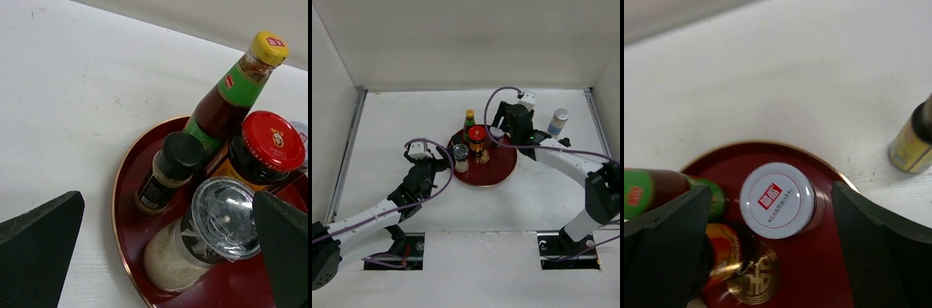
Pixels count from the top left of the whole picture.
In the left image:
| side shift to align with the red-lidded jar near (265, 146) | 0.08 meters right |
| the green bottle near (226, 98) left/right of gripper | Right |
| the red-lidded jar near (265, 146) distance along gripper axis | 0.10 meters |
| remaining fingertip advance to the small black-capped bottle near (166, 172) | 0.09 meters |
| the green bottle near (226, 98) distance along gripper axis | 0.15 meters |
